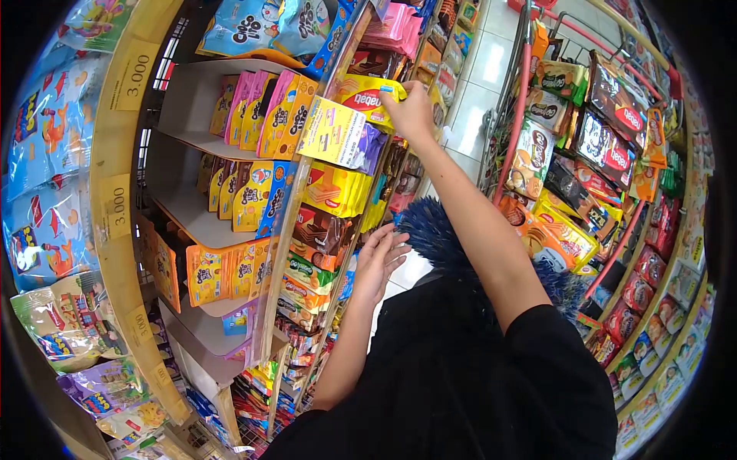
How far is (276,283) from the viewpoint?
1.240 feet

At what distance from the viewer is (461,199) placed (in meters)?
0.281

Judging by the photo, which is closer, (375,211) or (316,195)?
(316,195)

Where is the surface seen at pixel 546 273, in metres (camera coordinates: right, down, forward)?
(0.342, 0.080, 0.332)

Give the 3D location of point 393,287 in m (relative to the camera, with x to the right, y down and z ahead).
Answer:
(0.184, 0.325, 1.318)

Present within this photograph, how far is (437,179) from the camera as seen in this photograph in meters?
0.305

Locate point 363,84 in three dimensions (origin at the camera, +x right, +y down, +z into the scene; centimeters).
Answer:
(0.5, -26.2, 36.9)

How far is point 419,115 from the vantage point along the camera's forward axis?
31.4 cm

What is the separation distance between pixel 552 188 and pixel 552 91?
0.178 metres

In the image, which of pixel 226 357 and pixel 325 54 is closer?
pixel 325 54

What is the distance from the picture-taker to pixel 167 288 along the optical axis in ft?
0.814

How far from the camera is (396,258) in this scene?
0.416 metres

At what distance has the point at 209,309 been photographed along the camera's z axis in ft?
0.935

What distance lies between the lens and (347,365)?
353 mm

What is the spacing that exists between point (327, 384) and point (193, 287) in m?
0.268

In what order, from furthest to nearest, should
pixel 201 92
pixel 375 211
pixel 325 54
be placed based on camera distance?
1. pixel 375 211
2. pixel 201 92
3. pixel 325 54

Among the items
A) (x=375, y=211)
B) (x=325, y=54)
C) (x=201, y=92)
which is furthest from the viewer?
(x=375, y=211)

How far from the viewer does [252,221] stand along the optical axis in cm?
31.1

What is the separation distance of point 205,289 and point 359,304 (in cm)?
23.8

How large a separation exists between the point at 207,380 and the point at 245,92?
561 mm

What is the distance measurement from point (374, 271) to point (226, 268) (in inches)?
8.77

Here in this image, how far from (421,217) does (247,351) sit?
420mm
